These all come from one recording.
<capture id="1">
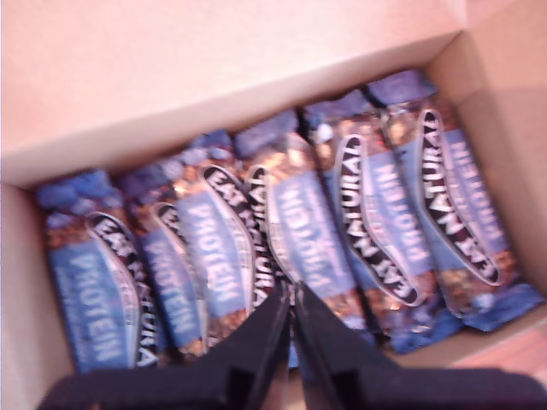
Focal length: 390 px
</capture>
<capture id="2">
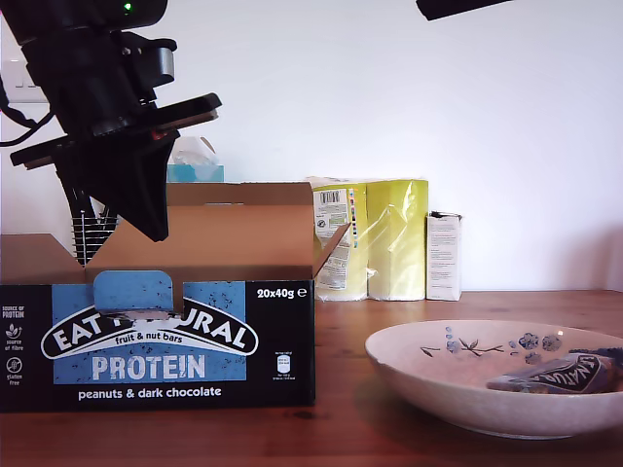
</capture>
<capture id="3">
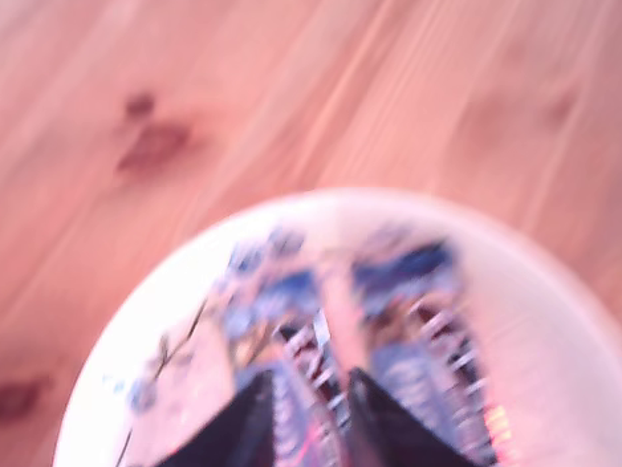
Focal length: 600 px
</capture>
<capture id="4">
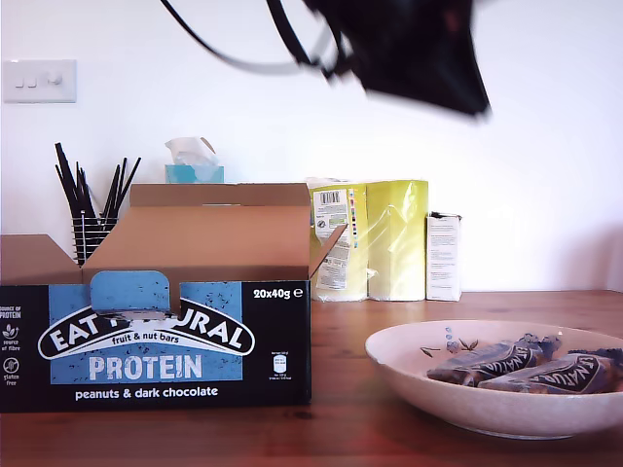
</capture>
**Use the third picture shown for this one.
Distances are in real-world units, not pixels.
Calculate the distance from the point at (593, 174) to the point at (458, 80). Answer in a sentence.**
The distance is about 96 mm.

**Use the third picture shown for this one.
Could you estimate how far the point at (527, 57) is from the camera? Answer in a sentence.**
Its depth is about 368 mm.

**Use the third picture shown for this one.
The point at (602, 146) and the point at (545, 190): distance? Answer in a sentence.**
It comes to 42 mm.

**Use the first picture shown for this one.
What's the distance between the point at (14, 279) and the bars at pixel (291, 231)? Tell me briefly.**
Close to 125 mm.

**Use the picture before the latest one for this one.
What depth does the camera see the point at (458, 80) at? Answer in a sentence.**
It's roughly 366 mm from the lens.

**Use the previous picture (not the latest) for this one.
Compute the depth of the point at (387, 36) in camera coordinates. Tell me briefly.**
393 mm from the camera.

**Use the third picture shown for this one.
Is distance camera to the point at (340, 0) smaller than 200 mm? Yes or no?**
no

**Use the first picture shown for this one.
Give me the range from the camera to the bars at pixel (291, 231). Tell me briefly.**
Maybe 203 mm.

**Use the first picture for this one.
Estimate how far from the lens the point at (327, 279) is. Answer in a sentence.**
The point at (327, 279) sits about 199 mm away.

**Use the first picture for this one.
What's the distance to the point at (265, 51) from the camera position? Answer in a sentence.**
I'd say 163 mm.

